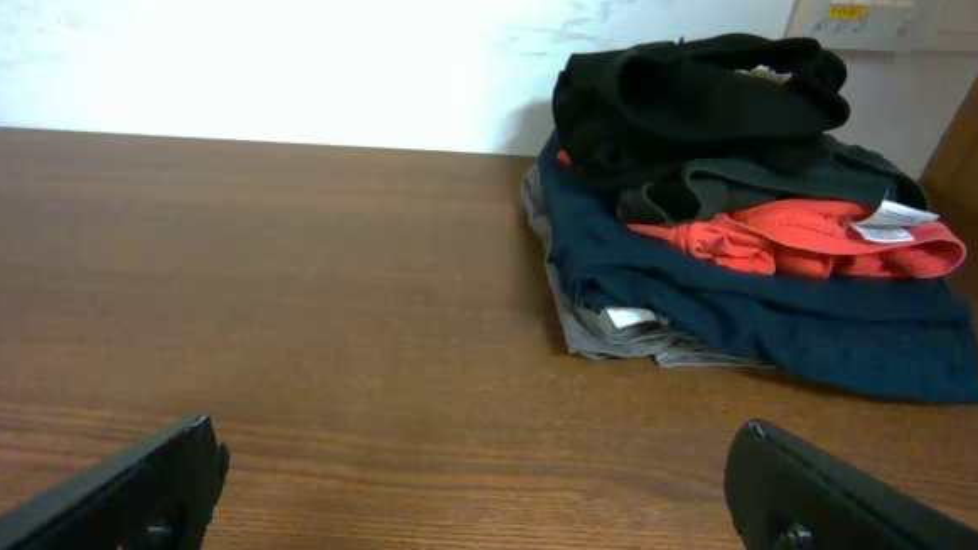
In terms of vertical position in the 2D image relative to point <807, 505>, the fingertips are further up.
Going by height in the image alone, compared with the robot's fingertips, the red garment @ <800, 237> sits higher.
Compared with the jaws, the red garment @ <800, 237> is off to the right.
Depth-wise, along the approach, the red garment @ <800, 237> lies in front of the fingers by 247 mm.
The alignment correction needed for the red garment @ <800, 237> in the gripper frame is 206 mm to the right and 68 mm down.
